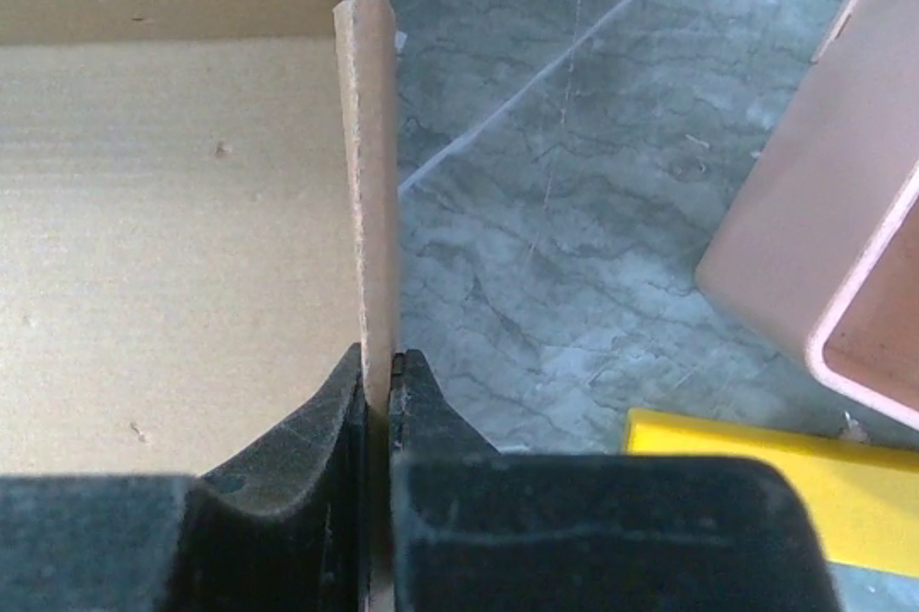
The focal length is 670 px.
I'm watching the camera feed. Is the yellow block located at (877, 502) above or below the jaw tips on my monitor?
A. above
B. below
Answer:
B. below
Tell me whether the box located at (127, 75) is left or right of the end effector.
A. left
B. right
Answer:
A. left
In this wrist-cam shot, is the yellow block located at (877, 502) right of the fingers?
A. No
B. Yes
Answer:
B. Yes
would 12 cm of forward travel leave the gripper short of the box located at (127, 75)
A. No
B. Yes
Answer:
A. No
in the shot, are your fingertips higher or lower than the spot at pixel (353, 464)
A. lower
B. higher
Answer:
B. higher
